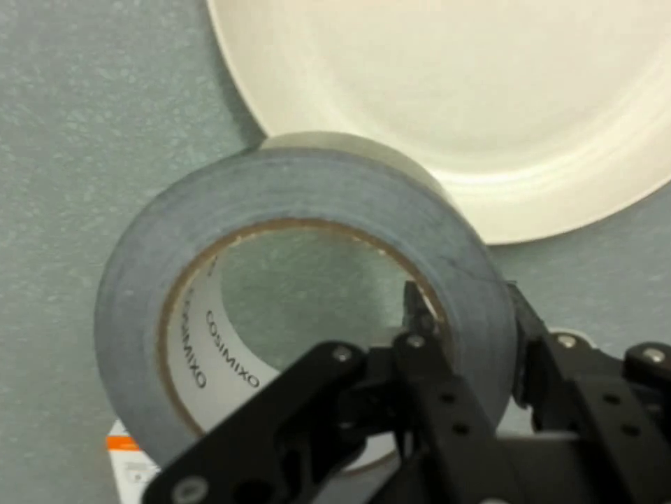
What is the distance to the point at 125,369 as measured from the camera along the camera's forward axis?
158 mm

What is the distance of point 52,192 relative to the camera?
30.0 cm

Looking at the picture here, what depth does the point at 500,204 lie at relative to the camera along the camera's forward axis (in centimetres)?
26.7

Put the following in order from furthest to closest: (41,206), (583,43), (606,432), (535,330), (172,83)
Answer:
(41,206) > (172,83) > (583,43) > (535,330) > (606,432)

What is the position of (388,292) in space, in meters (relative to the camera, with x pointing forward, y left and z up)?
(0.313, -0.033, -0.025)

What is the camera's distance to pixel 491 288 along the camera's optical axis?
140 mm

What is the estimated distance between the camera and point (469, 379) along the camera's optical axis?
145mm

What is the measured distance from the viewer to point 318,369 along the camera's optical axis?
0.115 metres

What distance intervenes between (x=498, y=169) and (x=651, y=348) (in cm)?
16.3

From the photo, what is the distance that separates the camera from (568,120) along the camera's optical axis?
0.253 metres

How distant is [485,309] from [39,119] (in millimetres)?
258

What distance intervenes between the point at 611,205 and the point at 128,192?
26.0cm

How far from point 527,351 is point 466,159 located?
0.153 m

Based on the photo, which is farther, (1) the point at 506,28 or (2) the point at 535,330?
(1) the point at 506,28

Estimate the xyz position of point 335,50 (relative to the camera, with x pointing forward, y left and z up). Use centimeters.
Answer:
(24.7, 0.0, 9.7)

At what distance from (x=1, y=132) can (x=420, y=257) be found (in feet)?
0.847

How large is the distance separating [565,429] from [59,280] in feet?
1.023

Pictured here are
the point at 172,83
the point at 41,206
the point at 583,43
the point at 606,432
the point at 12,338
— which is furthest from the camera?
the point at 12,338

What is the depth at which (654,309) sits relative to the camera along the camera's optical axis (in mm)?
305

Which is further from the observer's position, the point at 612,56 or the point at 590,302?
the point at 590,302

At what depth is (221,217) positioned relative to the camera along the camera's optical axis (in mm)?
141

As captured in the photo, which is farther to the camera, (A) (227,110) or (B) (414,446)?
(A) (227,110)

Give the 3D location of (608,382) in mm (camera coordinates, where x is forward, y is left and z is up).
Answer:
(100, -55, -26)
